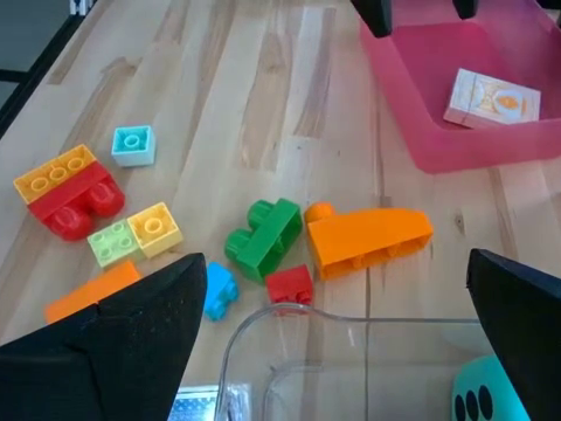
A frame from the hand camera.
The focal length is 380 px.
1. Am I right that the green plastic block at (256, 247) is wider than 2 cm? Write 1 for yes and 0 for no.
1
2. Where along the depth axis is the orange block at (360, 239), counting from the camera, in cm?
29.6 cm
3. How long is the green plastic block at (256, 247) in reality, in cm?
6.7 cm
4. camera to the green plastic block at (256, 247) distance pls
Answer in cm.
28.8 cm
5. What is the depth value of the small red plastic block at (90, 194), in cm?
31.4 cm
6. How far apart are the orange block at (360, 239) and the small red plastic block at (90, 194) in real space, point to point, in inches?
8.8 in
